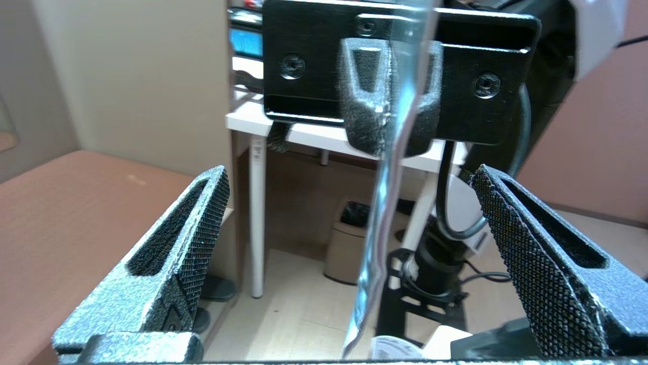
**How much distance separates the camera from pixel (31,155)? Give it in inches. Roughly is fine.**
About 34 inches.

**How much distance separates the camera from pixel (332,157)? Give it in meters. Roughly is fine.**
That's 2.12 meters.

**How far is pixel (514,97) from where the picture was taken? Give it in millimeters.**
Approximately 136 millimeters.

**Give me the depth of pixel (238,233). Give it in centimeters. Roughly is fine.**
Somewhere near 107 centimeters.

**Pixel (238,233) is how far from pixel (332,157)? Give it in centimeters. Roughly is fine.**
Just about 115 centimeters.

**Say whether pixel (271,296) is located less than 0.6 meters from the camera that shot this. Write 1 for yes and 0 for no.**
0

